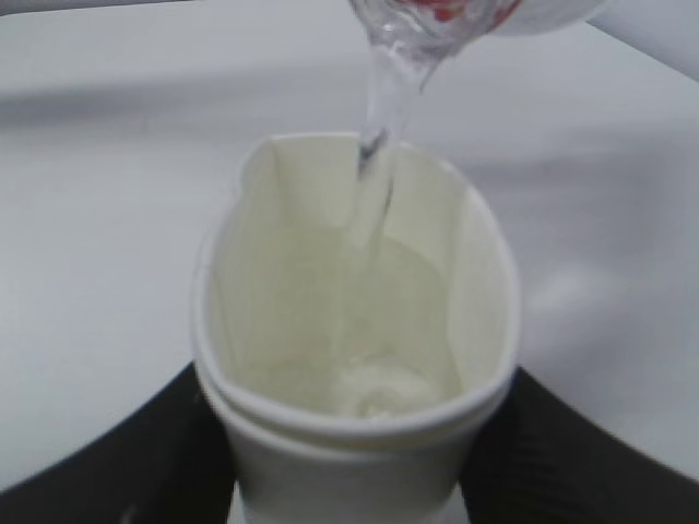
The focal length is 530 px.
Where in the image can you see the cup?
(350, 329)

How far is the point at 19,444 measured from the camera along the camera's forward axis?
190mm

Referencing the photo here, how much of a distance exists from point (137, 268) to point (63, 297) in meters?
0.03

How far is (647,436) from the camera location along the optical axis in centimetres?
19.0

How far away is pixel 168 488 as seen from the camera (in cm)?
6.8

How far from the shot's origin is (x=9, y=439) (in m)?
0.19

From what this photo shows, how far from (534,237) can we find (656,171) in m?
0.11

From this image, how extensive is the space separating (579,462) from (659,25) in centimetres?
51.1

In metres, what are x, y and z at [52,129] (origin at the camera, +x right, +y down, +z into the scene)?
(-0.212, -0.080, 0.383)

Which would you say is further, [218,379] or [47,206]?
[47,206]

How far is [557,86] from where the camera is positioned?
43.2cm

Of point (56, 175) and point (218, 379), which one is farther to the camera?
point (56, 175)

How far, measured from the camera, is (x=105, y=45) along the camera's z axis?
516 mm

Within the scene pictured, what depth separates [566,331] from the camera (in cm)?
23.0

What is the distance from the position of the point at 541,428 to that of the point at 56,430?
183 millimetres

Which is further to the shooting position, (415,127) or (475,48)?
(475,48)

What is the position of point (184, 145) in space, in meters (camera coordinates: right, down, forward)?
(-0.113, -0.065, 0.362)

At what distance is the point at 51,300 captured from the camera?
0.25 meters
